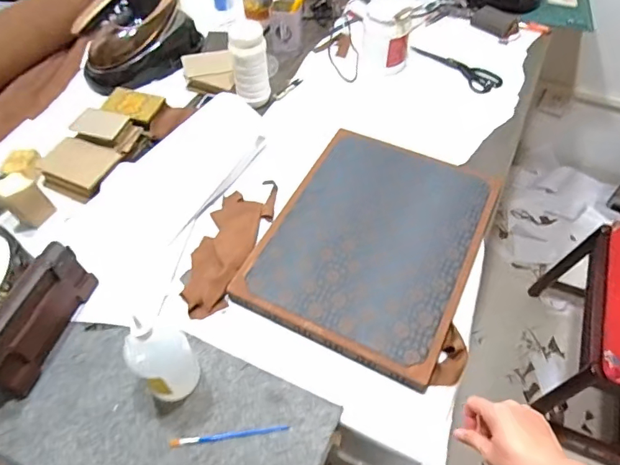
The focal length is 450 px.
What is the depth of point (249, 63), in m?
1.008
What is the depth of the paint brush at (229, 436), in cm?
65.8
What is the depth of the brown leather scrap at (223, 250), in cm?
86.4
